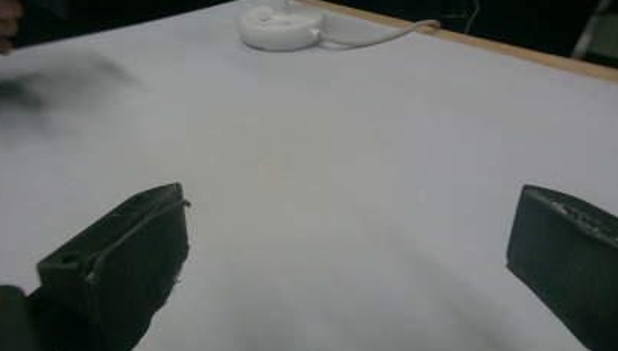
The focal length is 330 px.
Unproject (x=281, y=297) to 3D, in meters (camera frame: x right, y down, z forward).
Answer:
(-0.014, 0.061, 0.166)

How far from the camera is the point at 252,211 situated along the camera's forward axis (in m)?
0.21

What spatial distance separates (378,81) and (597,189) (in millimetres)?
208

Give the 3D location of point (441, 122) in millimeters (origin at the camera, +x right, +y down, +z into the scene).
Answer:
(115, -46, 285)

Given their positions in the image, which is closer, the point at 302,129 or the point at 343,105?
the point at 302,129

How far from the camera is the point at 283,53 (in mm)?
409

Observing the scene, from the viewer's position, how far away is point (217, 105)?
31.7 centimetres

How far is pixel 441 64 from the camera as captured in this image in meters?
0.38

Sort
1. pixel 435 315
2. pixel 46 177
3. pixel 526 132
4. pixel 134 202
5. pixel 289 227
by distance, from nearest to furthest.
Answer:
pixel 134 202 → pixel 435 315 → pixel 289 227 → pixel 46 177 → pixel 526 132

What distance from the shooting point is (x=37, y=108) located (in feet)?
1.05

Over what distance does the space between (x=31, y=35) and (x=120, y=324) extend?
0.58 metres

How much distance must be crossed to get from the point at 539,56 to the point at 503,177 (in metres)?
0.25

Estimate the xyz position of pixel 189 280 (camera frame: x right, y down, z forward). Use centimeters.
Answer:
(-6.3, 5.5, 17.4)

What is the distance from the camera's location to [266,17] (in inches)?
16.77

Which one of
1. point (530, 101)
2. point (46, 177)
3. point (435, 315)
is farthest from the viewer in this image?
point (530, 101)

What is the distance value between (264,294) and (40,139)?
0.25 m

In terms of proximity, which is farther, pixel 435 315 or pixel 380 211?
pixel 380 211

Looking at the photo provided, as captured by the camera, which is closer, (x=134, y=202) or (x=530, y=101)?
(x=134, y=202)

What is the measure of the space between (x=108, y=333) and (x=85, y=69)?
0.43m

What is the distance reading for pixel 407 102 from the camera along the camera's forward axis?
1.024 ft

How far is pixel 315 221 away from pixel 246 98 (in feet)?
0.57

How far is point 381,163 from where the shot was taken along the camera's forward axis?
246mm

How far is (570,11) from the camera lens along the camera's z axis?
1.47 m
